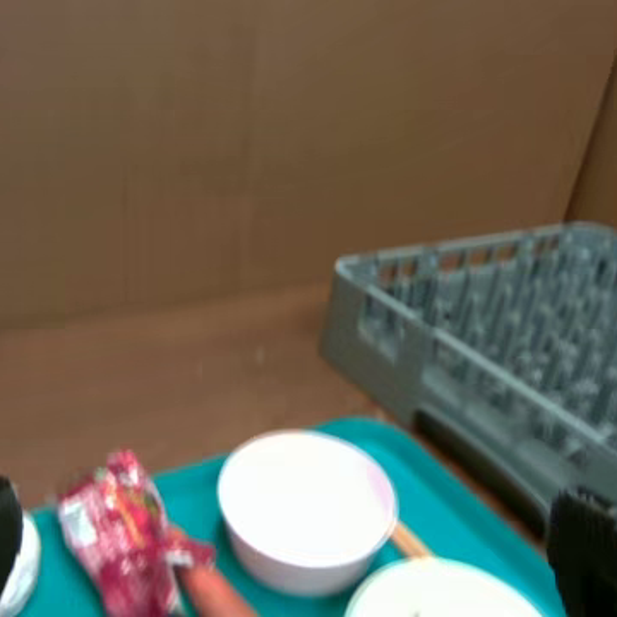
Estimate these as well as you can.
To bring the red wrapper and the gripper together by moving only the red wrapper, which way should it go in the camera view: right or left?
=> right
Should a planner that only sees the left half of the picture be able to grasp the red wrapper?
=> yes
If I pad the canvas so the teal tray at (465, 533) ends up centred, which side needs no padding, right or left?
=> left
